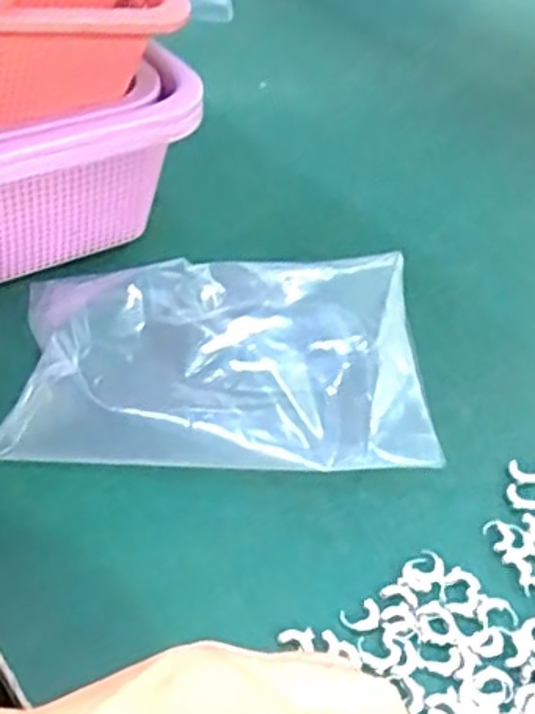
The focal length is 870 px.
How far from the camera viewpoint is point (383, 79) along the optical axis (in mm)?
689

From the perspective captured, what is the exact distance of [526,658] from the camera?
0.312 metres

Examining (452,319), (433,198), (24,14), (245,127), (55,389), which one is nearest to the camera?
(24,14)

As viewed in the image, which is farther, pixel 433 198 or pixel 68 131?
pixel 433 198

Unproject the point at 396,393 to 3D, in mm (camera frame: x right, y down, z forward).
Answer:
(55, 16, 375)

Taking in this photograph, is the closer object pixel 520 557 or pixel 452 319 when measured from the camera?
pixel 520 557

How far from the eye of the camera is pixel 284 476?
1.208ft

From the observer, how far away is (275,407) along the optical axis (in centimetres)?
37.8

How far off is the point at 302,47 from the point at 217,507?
499 millimetres

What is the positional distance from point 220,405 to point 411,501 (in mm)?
92

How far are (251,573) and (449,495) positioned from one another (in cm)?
9.7

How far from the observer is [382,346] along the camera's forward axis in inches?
15.55

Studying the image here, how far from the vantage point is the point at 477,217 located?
1.784ft

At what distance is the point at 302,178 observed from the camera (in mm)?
571

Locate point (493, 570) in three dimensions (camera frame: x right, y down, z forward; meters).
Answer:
(0.090, 0.085, 0.343)

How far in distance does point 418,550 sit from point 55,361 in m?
0.178

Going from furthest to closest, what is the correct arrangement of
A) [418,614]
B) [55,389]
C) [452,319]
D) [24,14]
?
[452,319] → [55,389] → [24,14] → [418,614]

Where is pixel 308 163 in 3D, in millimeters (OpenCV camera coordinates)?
(27, -126, 584)

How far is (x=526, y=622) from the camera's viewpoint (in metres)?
0.324

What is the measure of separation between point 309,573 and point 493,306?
0.216m

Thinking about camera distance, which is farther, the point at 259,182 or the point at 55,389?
the point at 259,182

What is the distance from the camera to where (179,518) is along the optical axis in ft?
1.149

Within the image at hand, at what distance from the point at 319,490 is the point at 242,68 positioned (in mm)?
431
